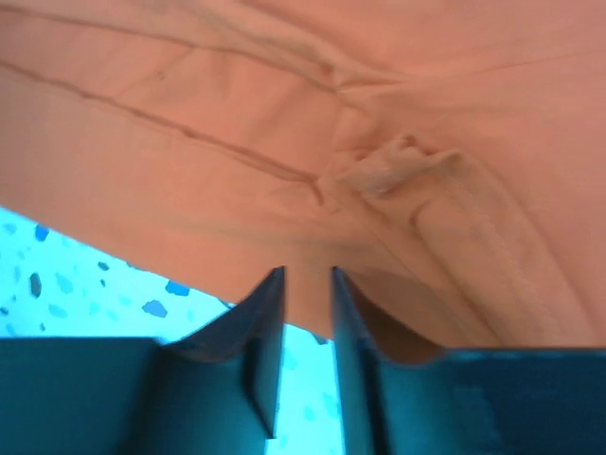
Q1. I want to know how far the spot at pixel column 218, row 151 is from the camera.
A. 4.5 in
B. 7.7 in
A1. B

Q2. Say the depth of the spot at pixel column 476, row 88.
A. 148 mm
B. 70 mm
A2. A

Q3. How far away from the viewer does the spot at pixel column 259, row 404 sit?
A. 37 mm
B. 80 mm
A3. B

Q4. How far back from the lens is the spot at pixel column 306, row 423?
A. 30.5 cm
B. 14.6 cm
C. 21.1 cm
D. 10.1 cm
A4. C

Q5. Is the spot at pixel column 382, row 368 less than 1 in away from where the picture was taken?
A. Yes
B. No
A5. B

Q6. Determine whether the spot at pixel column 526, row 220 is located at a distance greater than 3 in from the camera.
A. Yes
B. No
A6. A

